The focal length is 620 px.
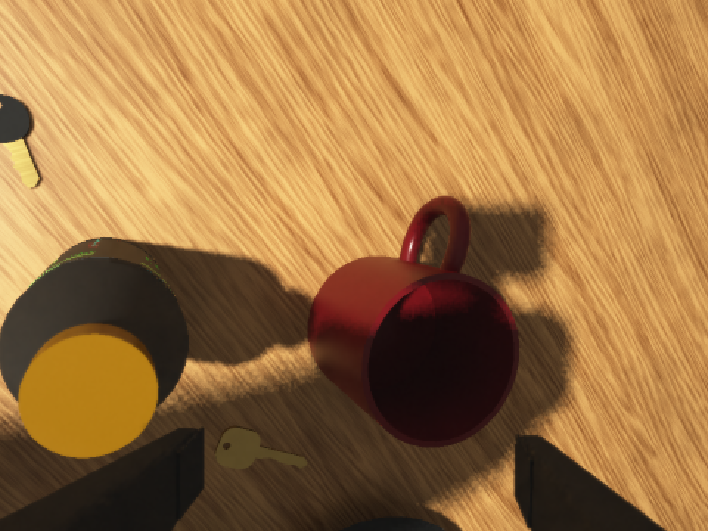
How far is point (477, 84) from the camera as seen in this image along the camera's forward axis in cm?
36.2

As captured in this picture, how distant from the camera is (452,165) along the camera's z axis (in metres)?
0.36

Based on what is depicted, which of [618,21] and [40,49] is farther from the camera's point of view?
[618,21]

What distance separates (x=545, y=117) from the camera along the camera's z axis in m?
0.38

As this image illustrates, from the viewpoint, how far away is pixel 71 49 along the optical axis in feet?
0.95

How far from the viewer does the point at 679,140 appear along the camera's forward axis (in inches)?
16.54

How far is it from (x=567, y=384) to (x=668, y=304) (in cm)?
10.1

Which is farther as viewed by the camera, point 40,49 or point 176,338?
point 40,49

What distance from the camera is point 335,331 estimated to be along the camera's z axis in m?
0.30

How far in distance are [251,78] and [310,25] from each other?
43 millimetres

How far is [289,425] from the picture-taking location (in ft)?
1.13

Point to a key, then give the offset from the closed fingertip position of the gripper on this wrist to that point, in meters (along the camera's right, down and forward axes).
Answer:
(250, 450), offset (-0.057, 0.049, 0.176)

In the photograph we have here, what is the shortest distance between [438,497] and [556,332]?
13.0 cm

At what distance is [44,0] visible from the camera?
28.4 cm

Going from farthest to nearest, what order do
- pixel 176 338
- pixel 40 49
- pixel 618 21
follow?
pixel 618 21 > pixel 40 49 > pixel 176 338

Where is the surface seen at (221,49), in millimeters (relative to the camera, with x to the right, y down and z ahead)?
(-65, -107, 311)

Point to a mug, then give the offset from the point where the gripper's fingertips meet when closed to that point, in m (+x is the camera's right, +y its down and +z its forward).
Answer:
(422, 341), offset (0.039, -0.005, 0.203)

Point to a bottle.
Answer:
(93,363)

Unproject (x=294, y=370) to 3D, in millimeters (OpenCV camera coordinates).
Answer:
(-33, 58, 342)

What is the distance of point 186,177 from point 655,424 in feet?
1.20
